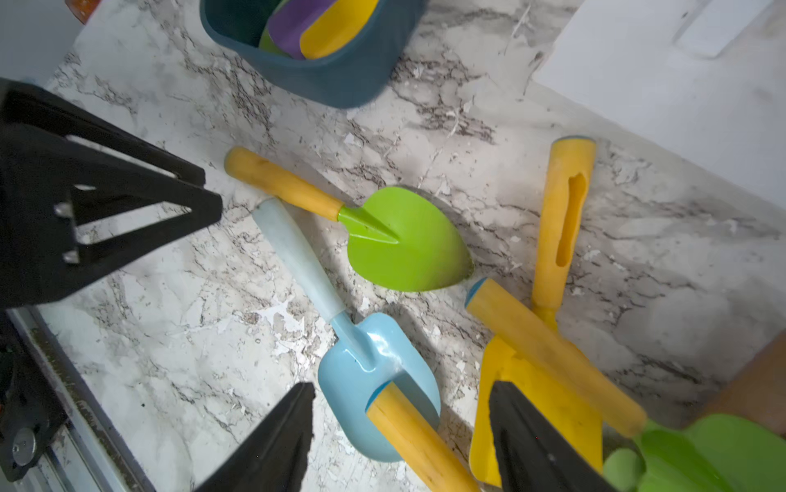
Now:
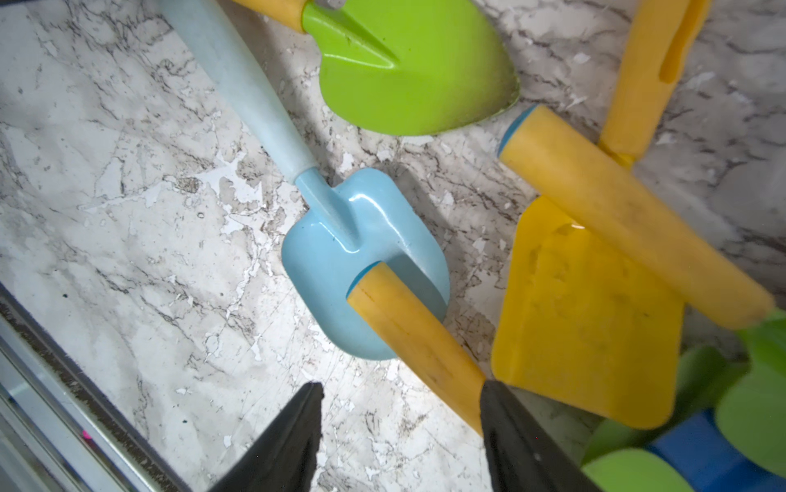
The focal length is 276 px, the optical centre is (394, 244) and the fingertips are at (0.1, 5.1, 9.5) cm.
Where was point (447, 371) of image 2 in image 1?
[439, 472]
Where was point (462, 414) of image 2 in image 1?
out of view
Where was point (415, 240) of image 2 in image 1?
[413, 364]
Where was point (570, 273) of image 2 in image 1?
[526, 389]
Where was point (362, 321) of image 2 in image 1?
[376, 430]
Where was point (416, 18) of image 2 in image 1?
[409, 216]
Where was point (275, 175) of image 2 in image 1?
[314, 312]
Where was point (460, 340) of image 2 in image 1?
[452, 444]
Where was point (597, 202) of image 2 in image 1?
[527, 346]
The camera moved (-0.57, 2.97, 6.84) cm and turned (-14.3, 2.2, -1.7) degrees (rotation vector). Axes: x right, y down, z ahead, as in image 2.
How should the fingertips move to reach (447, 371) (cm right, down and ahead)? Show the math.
In image 1: (439, 472)
Lens distortion: small
With the camera's turn undone = (439, 472) rotated by (14.3, -2.2, 1.7) degrees = (418, 374)
Parallax in x = 418 - 447 = -29 px
Pixels from centre = 418 - 394 = 24 px
Depth = (focal length * move right - pixels from centre * move ahead) / parallax = (276 * (-0.57) - 24 * 6.84) / (-29) = (-157.32 - 164.16) / (-29) = -321.48 / (-29) = 11.1 cm
Right of the camera ~ 2.1 cm
Down from the camera ~ 4.8 cm
Offset = (right, down, depth) - fingertips = (2.1, 4.8, 11.1) - (0.1, 5.1, 9.5) = (2.0, -0.3, 1.6) cm
Is that point where the fingertips would close? no
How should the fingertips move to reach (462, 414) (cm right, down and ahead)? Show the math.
In image 1: out of view, so can't triangulate
Depth ~ 12.0 cm
Right of the camera ~ 3.0 cm
Down from the camera ~ 6.9 cm
Offset = (right, down, depth) - fingertips = (3.0, 6.9, 12.0) - (0.1, 5.1, 9.5) = (2.9, 1.8, 2.5) cm
Is that point where the fingertips would close? no
